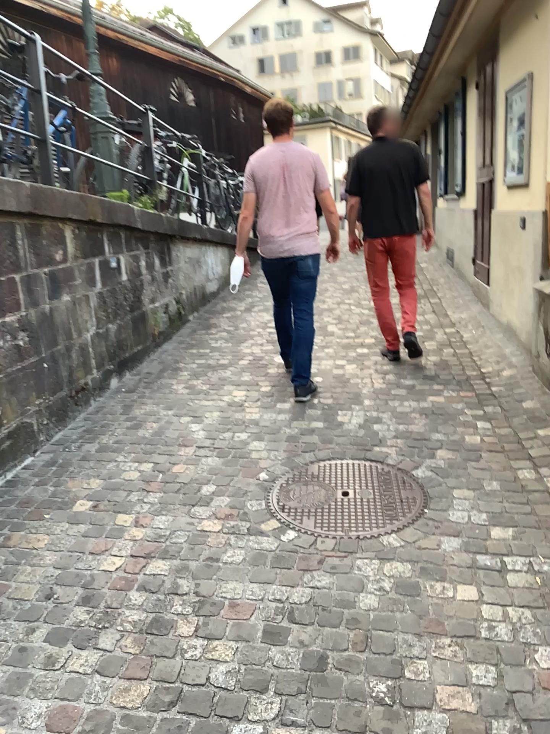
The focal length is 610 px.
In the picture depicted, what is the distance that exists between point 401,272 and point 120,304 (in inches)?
84.4

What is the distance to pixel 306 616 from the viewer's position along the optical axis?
2.08 meters

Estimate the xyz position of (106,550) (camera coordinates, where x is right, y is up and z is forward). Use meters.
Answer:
(-0.70, -0.76, 2.51)

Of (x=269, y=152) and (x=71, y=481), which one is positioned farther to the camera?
(x=269, y=152)

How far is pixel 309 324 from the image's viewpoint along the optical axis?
13.5 ft

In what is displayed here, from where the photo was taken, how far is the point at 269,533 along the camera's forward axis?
257 centimetres

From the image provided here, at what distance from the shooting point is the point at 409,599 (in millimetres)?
2129

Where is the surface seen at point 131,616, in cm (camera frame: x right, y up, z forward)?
(-50, -88, 213)

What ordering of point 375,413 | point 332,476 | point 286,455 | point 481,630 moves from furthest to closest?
point 375,413, point 286,455, point 332,476, point 481,630

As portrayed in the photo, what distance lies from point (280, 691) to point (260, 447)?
1679 millimetres

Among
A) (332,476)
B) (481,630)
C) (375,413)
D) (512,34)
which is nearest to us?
(481,630)

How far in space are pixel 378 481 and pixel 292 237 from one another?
5.52 ft

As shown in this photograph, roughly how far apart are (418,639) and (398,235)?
3113 mm

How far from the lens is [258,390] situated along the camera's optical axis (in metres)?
4.25

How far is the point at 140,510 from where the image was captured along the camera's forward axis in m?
2.81

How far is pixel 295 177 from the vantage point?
380cm

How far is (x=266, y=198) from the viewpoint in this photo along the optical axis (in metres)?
3.80

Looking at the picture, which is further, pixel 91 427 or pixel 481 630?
pixel 91 427

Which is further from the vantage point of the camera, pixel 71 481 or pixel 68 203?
pixel 68 203

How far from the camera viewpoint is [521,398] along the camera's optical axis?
3781mm

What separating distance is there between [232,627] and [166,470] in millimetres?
1253

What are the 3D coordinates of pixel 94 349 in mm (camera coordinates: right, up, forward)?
(-1255, 104, 4227)

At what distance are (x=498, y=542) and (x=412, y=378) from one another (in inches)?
76.7
